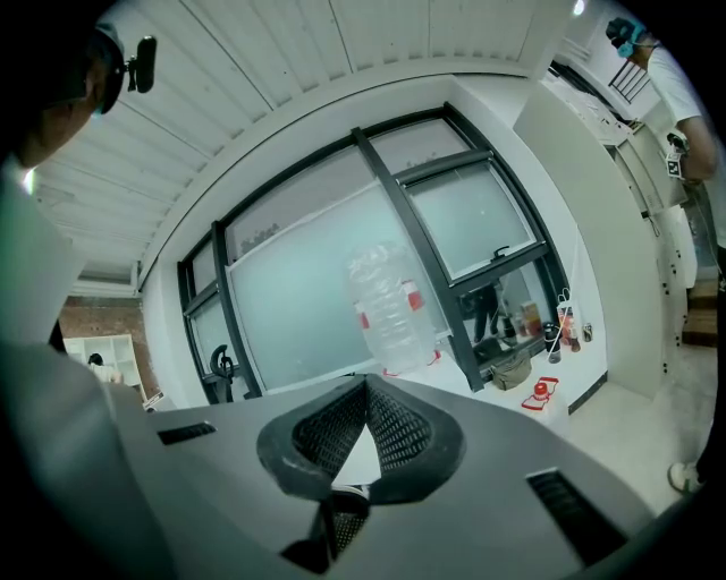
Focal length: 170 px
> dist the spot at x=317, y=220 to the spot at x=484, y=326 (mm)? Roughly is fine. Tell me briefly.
The estimated distance from the spot at x=484, y=326 to the spot at x=317, y=220 is 1581 mm.
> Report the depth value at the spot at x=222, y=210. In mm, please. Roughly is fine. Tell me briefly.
The distance from the camera to the spot at x=222, y=210 is 1417 mm.
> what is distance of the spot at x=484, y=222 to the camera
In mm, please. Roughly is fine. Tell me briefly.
From the viewpoint of this photo, the spot at x=484, y=222 is 1052 mm away.
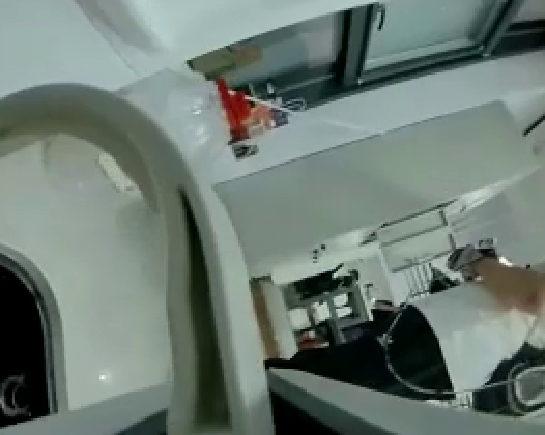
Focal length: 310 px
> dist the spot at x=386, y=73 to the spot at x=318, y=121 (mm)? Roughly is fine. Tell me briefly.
The estimated distance from the spot at x=318, y=121 to the spot at x=386, y=73 is 467 mm.
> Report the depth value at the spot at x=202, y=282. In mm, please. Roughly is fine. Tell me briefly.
The distance from the camera to the spot at x=202, y=282 is 88 mm.
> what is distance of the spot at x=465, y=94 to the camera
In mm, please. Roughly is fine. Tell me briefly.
From the viewpoint of this photo, the spot at x=465, y=94 is 1518 mm away.
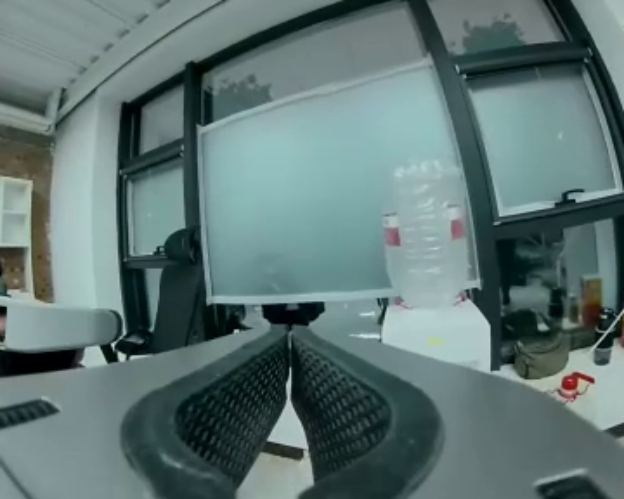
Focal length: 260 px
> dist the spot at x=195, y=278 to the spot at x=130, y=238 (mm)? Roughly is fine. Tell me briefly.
The estimated distance from the spot at x=130, y=238 to the spot at x=195, y=278 is 1568 mm.
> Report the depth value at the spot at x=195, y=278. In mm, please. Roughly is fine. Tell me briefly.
The distance from the camera to the spot at x=195, y=278 is 967 mm.
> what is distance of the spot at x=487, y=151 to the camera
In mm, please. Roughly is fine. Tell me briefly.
From the viewpoint of this photo, the spot at x=487, y=151 is 1163 mm away.
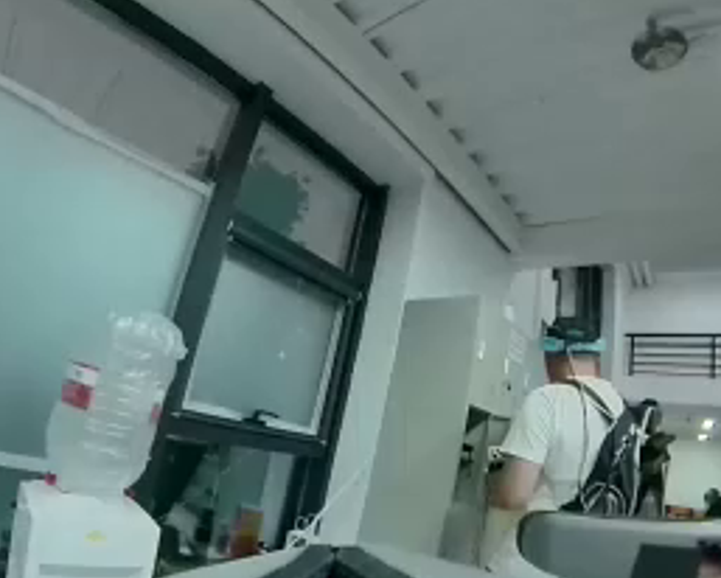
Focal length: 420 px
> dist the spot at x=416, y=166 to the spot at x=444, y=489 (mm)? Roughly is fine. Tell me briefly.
The estimated distance from the spot at x=444, y=489 to the spot at x=416, y=166 is 1726 mm.
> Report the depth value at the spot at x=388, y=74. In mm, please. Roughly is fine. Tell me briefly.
The distance from the camera to the spot at x=388, y=74 is 2131 mm.
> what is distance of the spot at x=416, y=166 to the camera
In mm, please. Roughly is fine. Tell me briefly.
From the viewpoint of this photo, the spot at x=416, y=166 is 2421 mm away.
